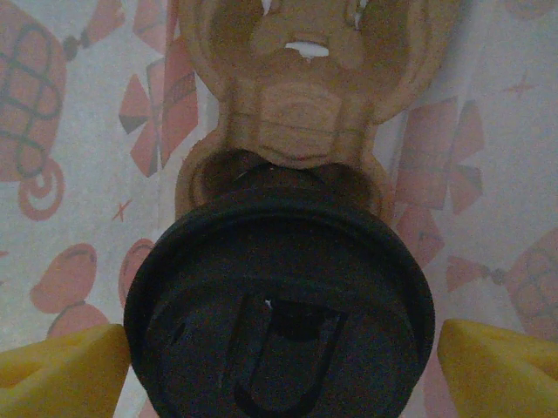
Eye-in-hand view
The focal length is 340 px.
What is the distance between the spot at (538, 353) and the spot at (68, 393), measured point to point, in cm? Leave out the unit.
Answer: 9.9
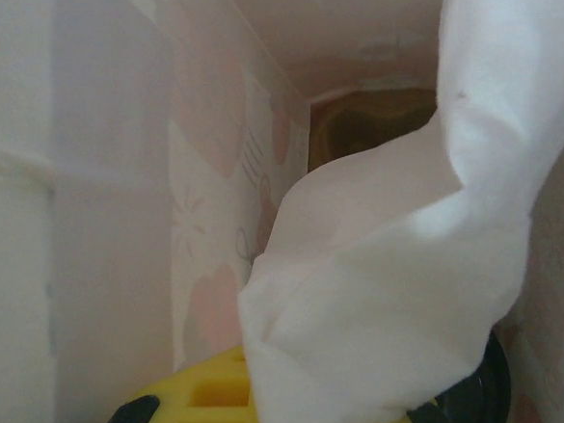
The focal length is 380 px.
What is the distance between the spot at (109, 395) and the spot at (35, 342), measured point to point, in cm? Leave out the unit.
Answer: 2.1
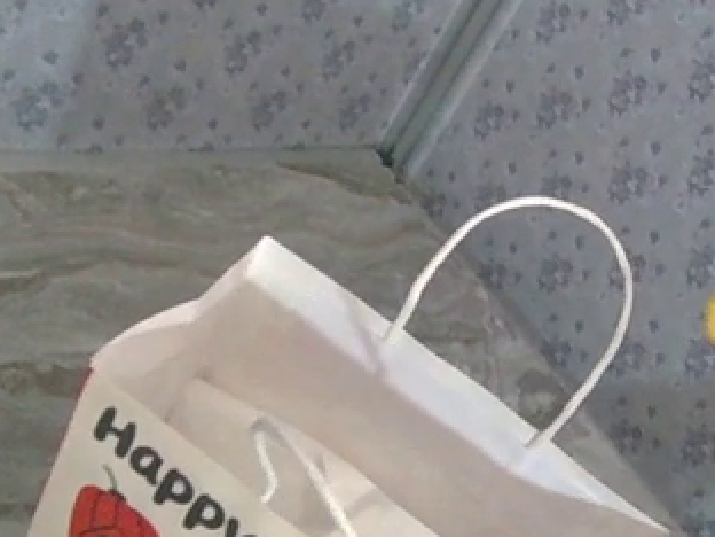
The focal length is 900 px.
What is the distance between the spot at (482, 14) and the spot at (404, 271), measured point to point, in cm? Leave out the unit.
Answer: 29.5
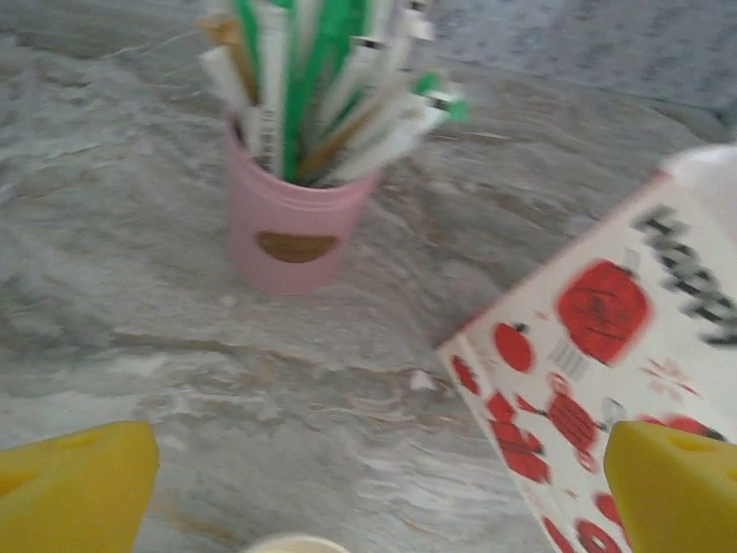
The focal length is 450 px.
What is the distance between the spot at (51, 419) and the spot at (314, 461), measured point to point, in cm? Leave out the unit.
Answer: 18.7
